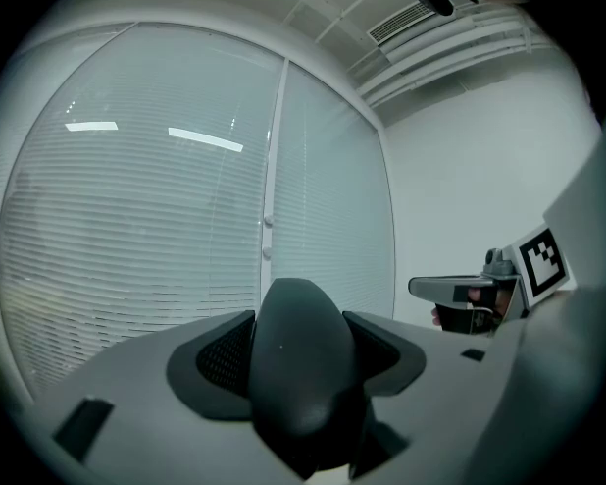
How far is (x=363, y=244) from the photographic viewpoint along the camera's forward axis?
2.659 ft

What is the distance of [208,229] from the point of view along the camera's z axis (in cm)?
36.4

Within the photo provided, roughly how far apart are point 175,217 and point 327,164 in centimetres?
67.0

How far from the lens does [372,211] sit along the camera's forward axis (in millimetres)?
904

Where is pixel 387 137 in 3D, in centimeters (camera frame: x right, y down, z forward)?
(96.2, -118.2, 134.0)

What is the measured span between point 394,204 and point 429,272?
624 millimetres

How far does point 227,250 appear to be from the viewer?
0.39m

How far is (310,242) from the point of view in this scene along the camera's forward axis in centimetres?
58.0

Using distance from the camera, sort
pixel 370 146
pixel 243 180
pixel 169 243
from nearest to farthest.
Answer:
pixel 169 243 < pixel 243 180 < pixel 370 146

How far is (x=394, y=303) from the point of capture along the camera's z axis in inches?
42.24

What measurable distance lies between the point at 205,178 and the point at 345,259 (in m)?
0.66

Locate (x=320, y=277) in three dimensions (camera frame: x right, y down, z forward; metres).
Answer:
(0.071, 0.144, 0.598)

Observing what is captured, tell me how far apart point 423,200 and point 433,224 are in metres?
0.23

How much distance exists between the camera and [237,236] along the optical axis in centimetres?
41.3

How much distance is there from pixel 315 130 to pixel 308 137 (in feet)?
0.32

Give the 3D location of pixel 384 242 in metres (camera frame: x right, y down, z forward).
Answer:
(0.590, -0.004, 0.990)

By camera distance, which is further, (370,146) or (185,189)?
(370,146)

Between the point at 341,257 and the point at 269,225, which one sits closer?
the point at 269,225

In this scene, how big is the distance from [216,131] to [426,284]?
64.5 cm

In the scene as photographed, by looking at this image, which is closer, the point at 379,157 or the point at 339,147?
the point at 339,147

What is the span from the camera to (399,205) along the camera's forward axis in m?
1.20

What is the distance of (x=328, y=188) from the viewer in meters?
0.67

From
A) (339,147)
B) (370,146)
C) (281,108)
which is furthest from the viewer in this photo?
(370,146)
